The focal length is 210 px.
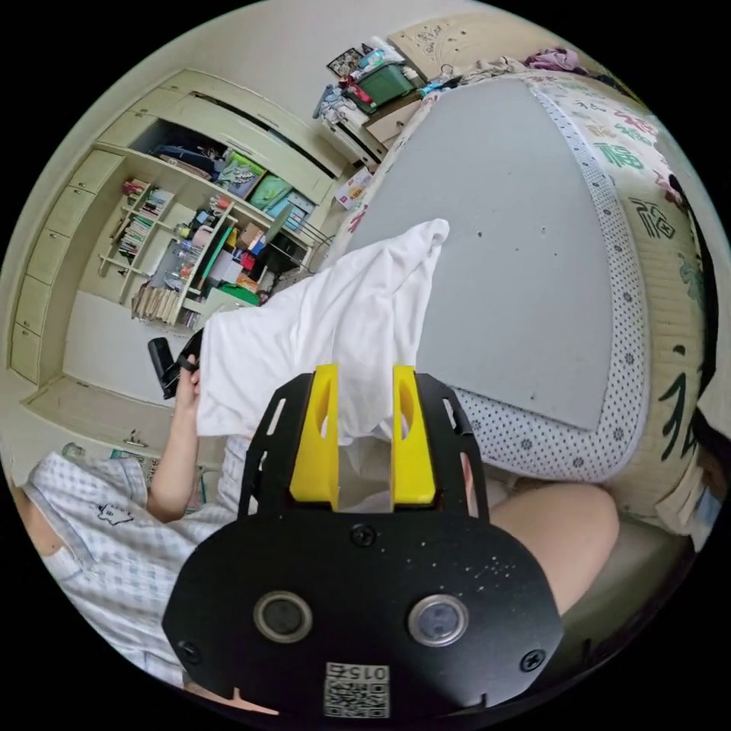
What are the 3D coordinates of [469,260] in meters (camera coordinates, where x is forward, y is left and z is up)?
(0.241, -0.135, 0.144)

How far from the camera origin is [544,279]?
17.2 cm

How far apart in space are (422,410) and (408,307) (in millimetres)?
212

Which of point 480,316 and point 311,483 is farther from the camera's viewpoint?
point 480,316

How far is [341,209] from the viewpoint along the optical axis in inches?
75.51

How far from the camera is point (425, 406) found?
8.7 centimetres

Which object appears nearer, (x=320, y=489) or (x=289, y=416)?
(x=320, y=489)

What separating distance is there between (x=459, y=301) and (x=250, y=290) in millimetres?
2428

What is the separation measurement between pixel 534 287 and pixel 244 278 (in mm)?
2561

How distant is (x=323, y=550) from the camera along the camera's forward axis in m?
0.040

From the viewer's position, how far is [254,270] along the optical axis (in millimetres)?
2158

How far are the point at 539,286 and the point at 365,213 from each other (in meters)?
0.456

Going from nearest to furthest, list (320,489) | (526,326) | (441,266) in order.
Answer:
(320,489)
(526,326)
(441,266)

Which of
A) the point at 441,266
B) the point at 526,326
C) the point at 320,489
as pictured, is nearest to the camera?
the point at 320,489

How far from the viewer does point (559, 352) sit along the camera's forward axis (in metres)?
0.152

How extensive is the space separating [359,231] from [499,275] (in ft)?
1.172

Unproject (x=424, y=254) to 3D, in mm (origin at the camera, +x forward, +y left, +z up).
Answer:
(270, -81, 161)

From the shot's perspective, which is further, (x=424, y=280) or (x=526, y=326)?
(x=424, y=280)

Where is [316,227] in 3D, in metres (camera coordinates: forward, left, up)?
(2.116, 0.580, 1.638)

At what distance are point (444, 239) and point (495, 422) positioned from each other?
0.855 ft

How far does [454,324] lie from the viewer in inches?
9.30

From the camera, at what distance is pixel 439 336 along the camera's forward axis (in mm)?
246

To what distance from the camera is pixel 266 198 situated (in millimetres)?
1681
